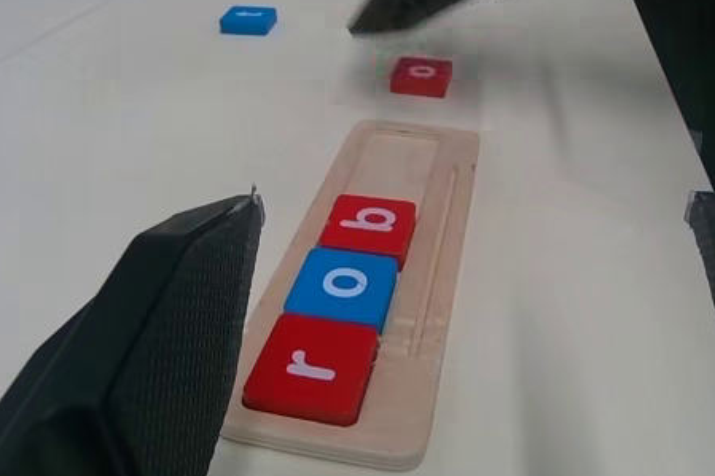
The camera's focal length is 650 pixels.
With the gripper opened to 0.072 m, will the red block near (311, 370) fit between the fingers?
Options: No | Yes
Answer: Yes
